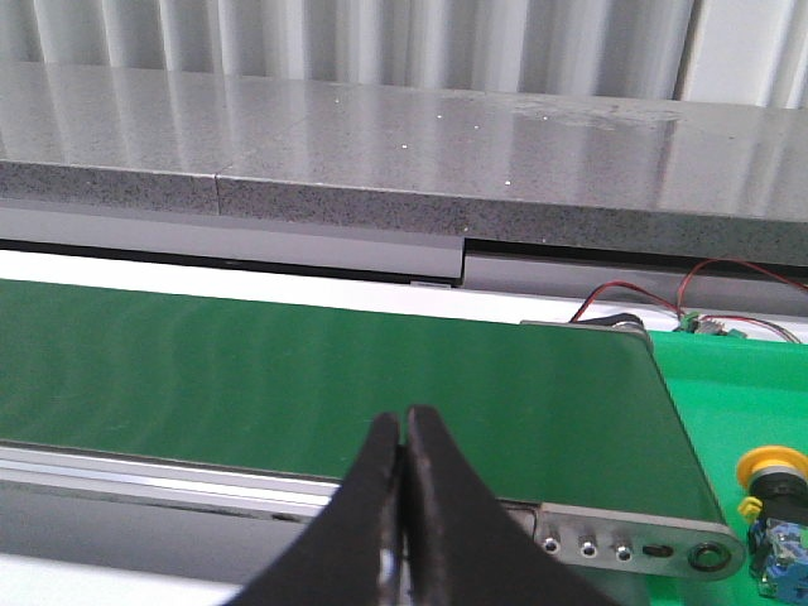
gripper line to the button near (774, 510), vertical (wrist cam) - 5.4 inches down
the button near (774, 510) horizontal side vs hand - Right
the dark green conveyor belt near (314, 379) left or right of hand - Left
distance camera to the button near (774, 510) - 11.9 inches
TCP to the dark green conveyor belt near (314, 379) along tool axis - 7.5 inches
